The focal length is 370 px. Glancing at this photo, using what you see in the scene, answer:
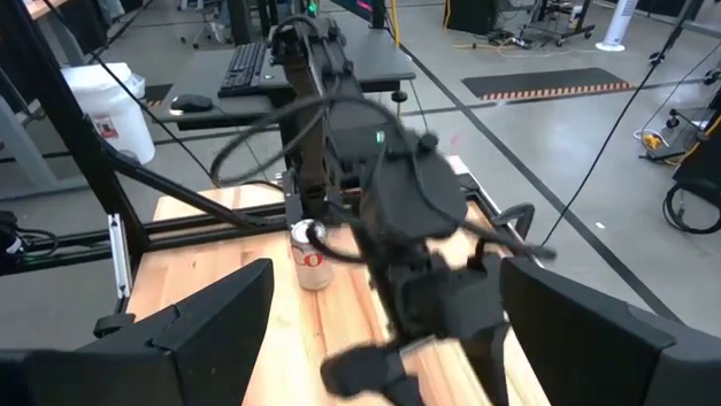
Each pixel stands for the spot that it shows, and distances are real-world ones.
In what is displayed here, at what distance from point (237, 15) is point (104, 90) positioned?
1.331 metres

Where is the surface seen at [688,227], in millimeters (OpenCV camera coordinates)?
(1760, 130, 2004)

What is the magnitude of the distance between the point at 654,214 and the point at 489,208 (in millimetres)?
1932

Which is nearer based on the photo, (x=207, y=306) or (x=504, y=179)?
(x=207, y=306)

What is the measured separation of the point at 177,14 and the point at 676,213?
234.06 inches

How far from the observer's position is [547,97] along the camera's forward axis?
3.348m

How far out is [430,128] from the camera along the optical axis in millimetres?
2929

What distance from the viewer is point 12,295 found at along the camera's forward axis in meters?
1.706

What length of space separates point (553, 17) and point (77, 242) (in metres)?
5.501

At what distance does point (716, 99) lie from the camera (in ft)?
9.001

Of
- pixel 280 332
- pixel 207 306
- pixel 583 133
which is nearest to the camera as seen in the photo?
pixel 207 306

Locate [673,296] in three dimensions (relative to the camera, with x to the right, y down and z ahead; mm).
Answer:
(1426, 425, 1696)

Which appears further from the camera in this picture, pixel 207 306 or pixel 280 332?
pixel 280 332

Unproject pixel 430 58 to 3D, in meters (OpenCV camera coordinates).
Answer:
(0.769, -1.592, 4.119)

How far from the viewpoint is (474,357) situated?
0.322 m

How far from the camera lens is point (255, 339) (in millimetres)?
92

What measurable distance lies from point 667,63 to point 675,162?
1.961m

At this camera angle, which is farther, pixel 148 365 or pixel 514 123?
pixel 514 123

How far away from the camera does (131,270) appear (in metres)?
0.706

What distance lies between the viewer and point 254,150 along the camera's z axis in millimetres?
2625

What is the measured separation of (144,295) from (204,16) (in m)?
5.168

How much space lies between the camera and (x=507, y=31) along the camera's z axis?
4519mm

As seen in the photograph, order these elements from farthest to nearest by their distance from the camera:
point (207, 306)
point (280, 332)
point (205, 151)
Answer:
point (205, 151), point (280, 332), point (207, 306)
